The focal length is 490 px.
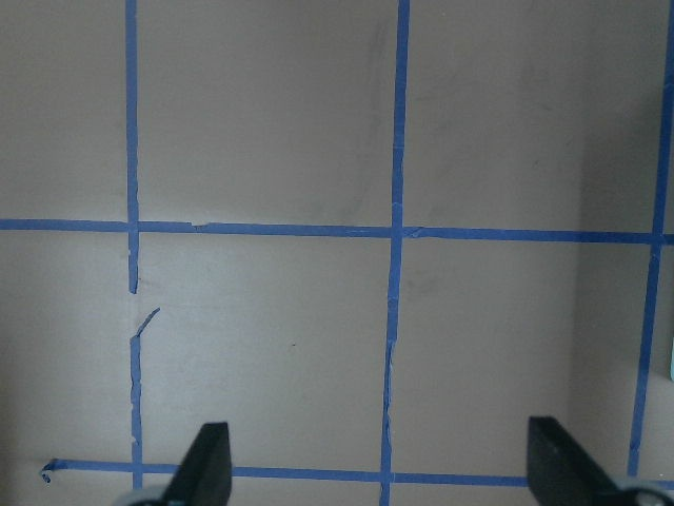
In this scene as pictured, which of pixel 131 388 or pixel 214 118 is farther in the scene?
pixel 131 388

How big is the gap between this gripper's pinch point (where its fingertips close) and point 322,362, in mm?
312

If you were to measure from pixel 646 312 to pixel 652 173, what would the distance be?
0.13m

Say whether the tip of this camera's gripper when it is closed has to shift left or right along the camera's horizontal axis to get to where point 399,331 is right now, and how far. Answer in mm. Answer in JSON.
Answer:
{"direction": "right", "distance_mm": 42}

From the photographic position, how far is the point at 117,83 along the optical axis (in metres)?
0.44

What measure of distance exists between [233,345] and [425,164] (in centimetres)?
24.8

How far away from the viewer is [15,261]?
461 millimetres

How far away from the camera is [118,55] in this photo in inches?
17.24

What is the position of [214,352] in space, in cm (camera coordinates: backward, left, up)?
(-46.7, 12.4, -9.9)

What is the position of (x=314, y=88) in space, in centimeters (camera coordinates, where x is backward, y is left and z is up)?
(-43.8, 2.6, 14.5)

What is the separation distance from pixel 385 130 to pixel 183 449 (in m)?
0.36

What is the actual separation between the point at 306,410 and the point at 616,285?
0.32 metres

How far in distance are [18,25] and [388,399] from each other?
0.48 meters

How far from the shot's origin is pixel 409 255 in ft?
1.49

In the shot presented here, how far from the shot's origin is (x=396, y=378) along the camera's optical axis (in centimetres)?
46.6

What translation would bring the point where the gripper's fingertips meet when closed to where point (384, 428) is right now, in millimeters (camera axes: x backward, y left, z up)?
(-312, -29, -113)

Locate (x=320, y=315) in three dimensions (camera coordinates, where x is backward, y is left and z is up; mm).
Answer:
(-461, 22, -62)

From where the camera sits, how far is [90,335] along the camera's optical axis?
0.47m

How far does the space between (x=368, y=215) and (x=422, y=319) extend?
0.365 feet

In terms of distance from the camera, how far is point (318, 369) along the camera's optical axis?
1.532ft

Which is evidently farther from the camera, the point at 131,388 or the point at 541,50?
the point at 131,388

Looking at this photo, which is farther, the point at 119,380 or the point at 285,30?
the point at 119,380

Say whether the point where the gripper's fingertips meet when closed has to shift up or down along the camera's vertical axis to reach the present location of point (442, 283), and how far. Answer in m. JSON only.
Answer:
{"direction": "up", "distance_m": 0.029}

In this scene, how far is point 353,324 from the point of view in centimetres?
46.1

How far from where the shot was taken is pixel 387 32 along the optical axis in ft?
1.41
